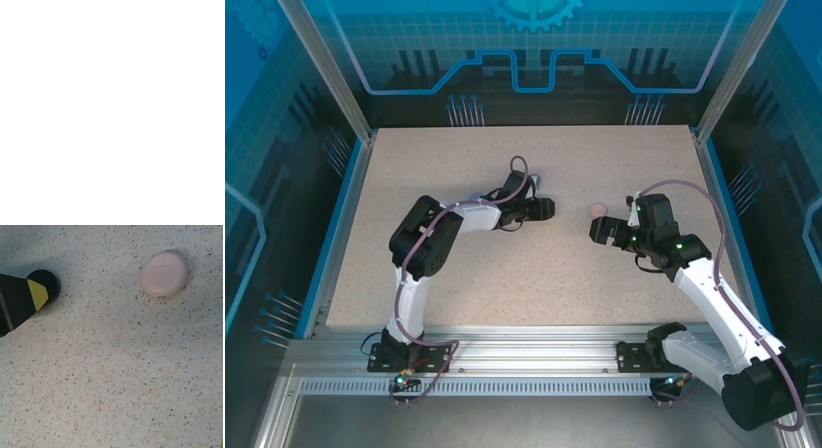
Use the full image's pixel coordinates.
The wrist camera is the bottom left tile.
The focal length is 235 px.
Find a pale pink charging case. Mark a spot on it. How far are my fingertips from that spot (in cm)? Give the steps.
Where the fingertips would meet: at (103, 446), depth ≈ 9.3 cm
Pale pink charging case: at (164, 273), depth ≈ 24.1 cm
Forward = object depth - fingertip depth = 24.1 - 9.3 = 14.8 cm
Right of the fingertips ≈ 6.6 cm
Down from the fingertips ≈ -12.3 cm
Straight-line distance = √(forward² + right² + down²) = √(14.8² + 6.6² + (-12.3)²) = 20.3 cm
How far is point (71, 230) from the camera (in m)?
0.330
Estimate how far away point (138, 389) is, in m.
0.252
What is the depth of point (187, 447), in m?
0.222
